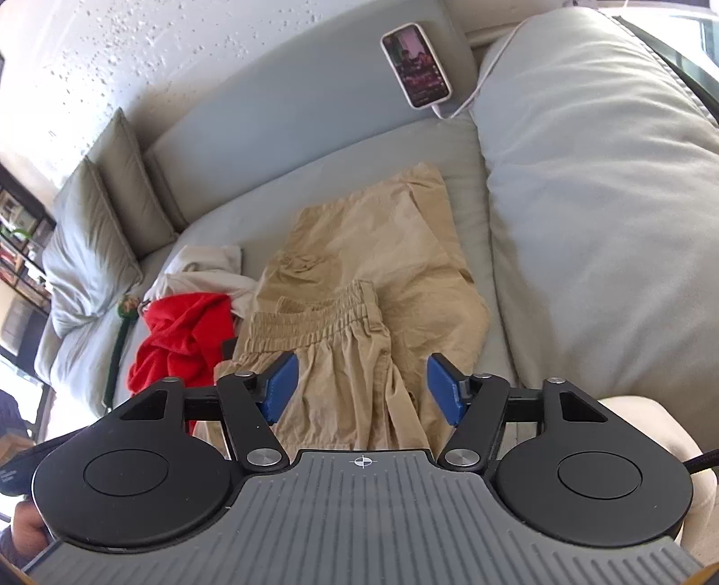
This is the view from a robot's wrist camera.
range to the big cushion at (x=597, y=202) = 241 millimeters
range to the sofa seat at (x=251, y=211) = 676 millimeters
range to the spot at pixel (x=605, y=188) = 238 millimeters
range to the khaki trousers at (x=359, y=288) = 328 millimeters
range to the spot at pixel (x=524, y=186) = 324 millimeters
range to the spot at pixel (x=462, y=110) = 520 millimeters
